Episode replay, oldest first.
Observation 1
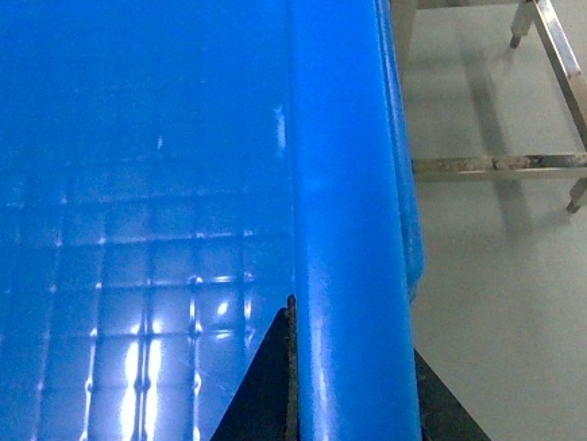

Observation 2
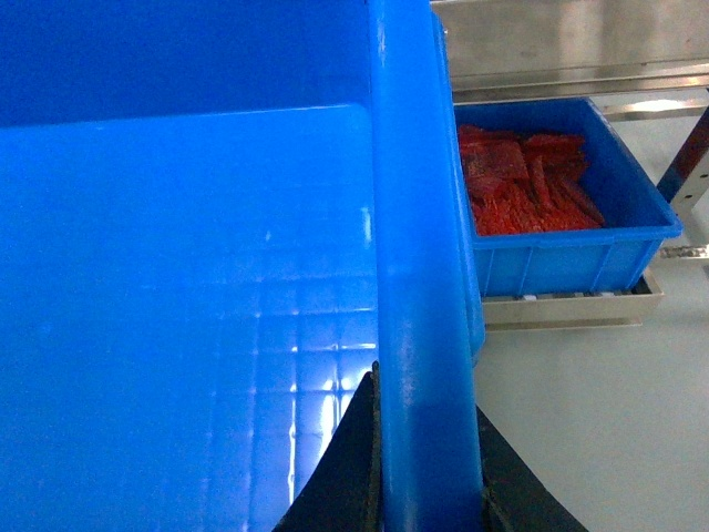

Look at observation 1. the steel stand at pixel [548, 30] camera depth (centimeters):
127.7
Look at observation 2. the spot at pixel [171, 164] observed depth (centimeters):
29.2
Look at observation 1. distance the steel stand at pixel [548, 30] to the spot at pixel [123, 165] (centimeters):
130.3
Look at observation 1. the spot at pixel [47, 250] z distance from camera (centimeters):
24.5
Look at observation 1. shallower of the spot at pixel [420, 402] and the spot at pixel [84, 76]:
spot at pixel [420, 402]
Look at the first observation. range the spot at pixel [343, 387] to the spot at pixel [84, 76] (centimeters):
25.4
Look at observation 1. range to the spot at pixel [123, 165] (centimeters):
25.6
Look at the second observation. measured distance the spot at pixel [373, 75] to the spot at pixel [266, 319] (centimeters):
17.4
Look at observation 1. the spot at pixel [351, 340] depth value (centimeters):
7.5
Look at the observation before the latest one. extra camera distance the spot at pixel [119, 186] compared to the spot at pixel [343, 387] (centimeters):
17.9
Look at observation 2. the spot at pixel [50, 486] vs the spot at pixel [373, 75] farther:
spot at pixel [50, 486]
